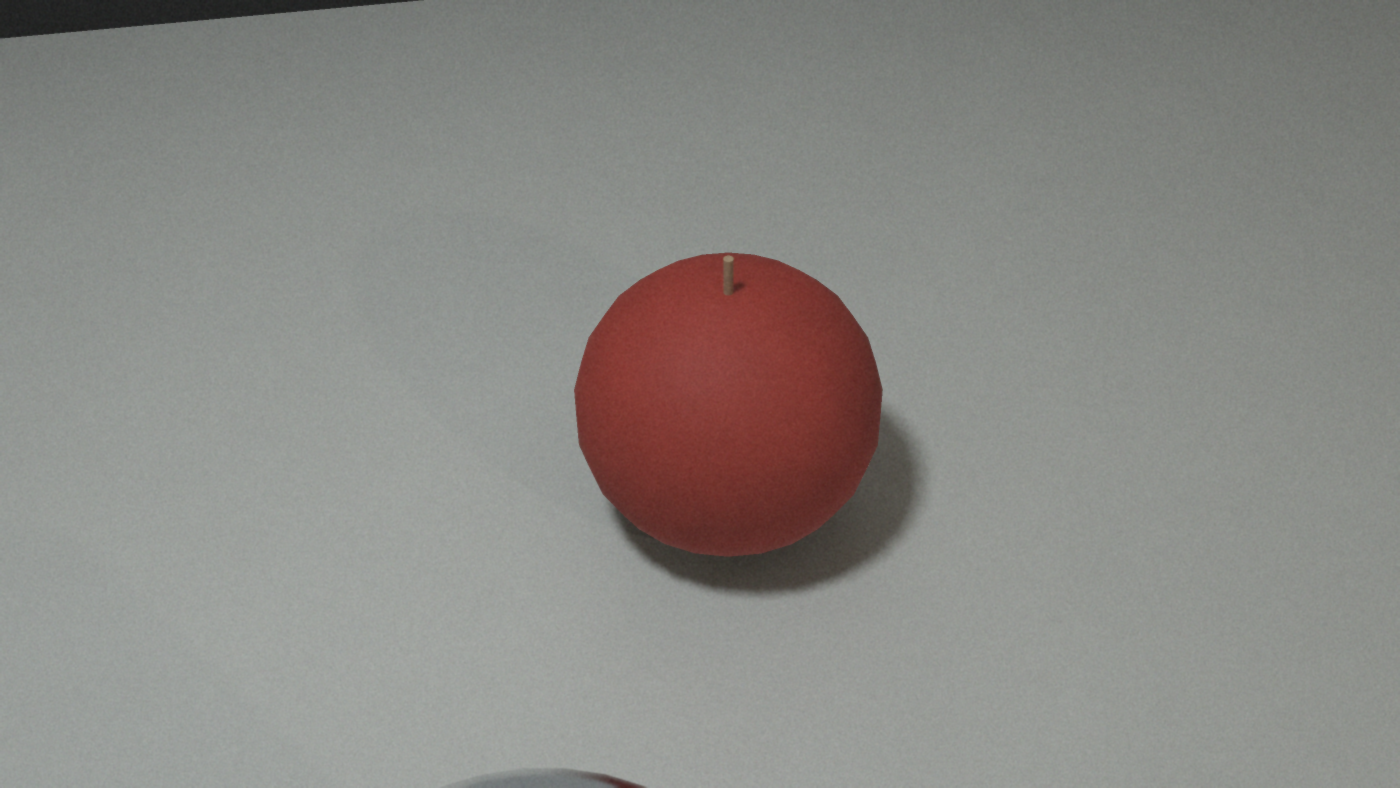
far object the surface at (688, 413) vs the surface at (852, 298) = surface at (852, 298)
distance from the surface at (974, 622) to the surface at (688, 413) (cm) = 9
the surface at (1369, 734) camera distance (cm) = 38
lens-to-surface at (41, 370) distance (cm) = 48
